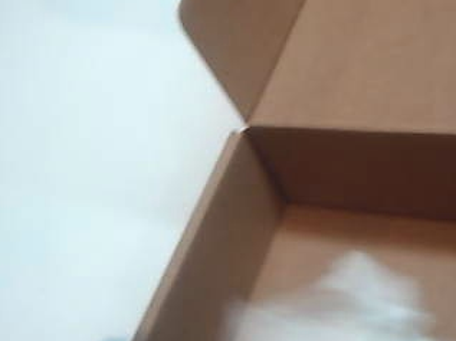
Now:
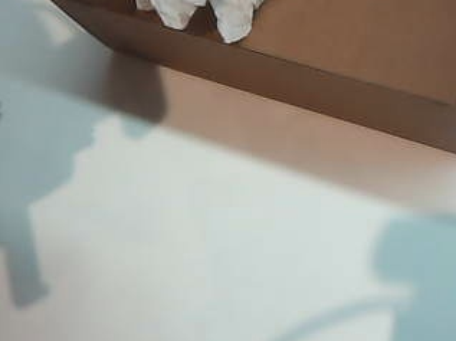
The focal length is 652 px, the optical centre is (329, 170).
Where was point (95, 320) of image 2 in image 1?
out of view
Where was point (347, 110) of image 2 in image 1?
out of view
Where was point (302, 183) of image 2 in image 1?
out of view
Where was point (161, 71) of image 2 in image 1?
out of view
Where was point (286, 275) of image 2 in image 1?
out of view
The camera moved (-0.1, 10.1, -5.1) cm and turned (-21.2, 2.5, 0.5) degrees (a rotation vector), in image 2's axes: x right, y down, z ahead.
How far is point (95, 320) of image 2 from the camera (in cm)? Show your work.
Same point in image 1: out of view, so can't triangulate
Estimated depth ~ 31.0 cm
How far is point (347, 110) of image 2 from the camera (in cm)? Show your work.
Same point in image 1: out of view, so can't triangulate
Estimated depth ~ 28.5 cm
